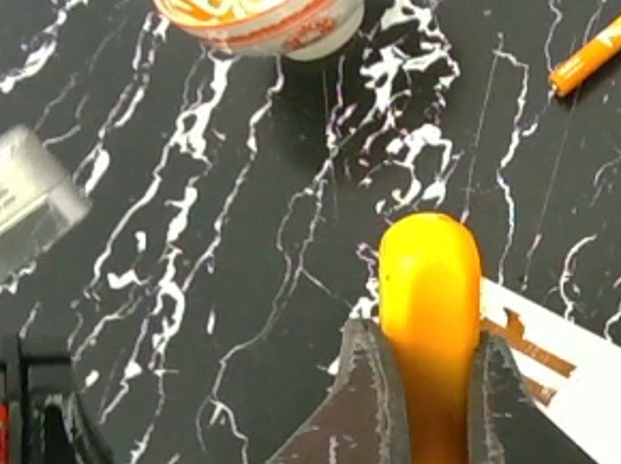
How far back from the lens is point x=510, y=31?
Estimated at 14.4 inches.
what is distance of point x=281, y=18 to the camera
Roughly 14.2 inches.
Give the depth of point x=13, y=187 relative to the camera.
It's 8.0 inches away.
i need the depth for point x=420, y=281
5.0 inches, roughly.
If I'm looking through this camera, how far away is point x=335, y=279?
13.4 inches.
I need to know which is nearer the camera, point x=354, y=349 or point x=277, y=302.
Point x=354, y=349, by the look of it.
